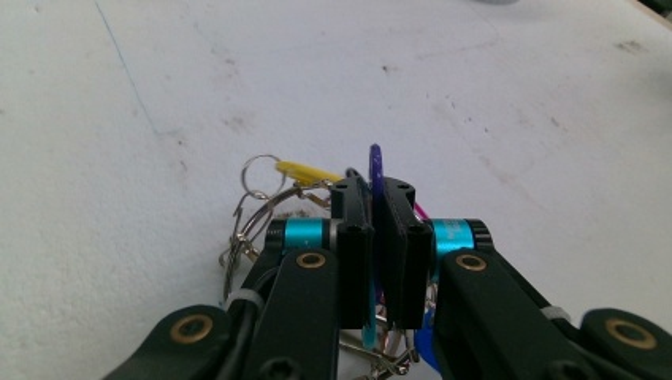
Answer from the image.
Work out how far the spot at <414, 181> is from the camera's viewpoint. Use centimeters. Roughly 20.8 centimeters.
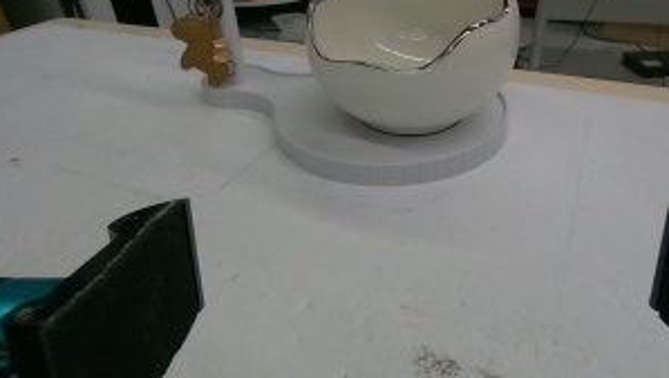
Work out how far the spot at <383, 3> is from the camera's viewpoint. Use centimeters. Roughly 34.5 centimeters.
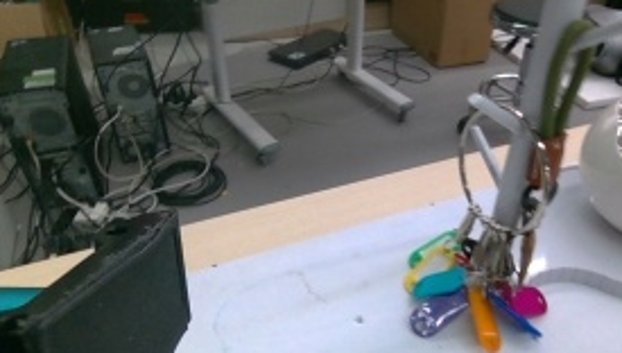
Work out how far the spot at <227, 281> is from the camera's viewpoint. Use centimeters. Roughly 37.6 centimeters.
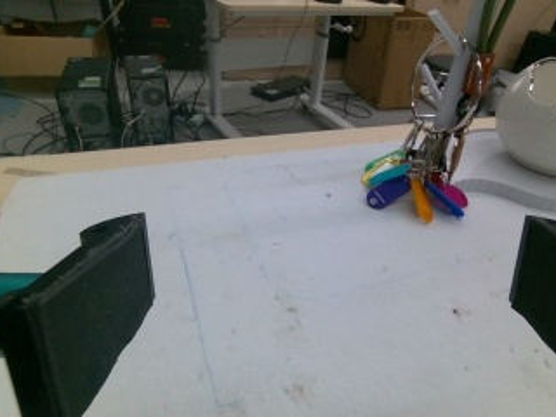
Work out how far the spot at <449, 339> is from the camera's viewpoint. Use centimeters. Roughly 23.9 centimeters.
